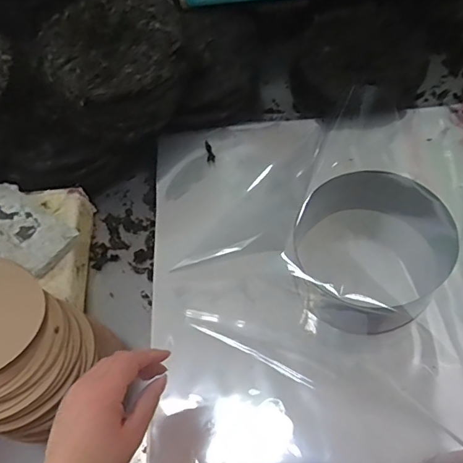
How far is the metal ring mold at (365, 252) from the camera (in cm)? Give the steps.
Edges: (293, 250), (459, 250)
Physical size: about 21.3 cm
Apparent size = 459 - 293 = 166 px
Focal length: about 450 px
Depth = focal length * physical size / apparent size = 450 * 21.3 / 166 = 57.7 cm
